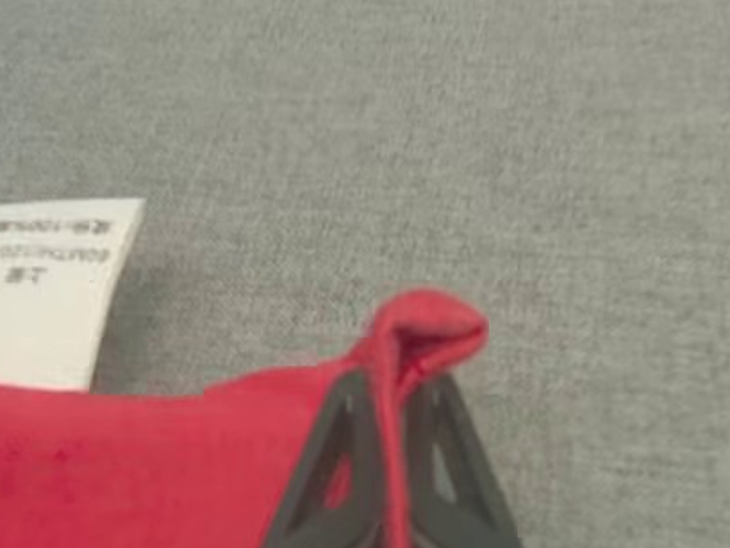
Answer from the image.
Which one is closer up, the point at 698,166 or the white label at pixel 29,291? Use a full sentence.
Out of the point at 698,166 and the white label at pixel 29,291, closest to the camera is the white label at pixel 29,291.
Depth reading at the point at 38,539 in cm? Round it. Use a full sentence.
In camera coordinates, the point at 38,539 has a depth of 10 centimeters.
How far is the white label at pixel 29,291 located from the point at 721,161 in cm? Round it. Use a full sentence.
The point at 721,161 lies at a distance from the white label at pixel 29,291 of about 11 centimeters.
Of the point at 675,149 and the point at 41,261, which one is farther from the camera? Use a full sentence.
For the point at 41,261 versus the point at 675,149, the deeper object is the point at 675,149.
